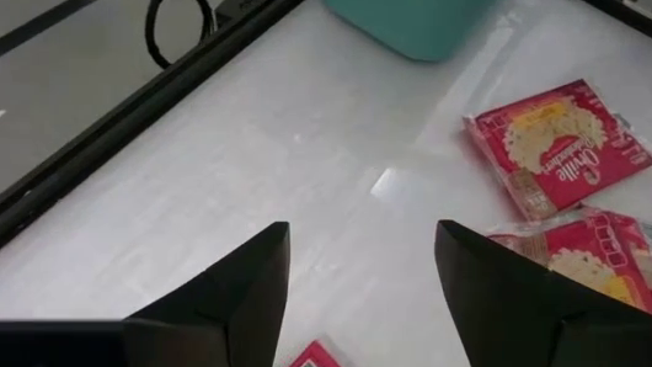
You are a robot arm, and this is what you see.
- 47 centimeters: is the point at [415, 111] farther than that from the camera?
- No
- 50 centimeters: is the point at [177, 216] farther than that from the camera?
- No
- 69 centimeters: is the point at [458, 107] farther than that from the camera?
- No
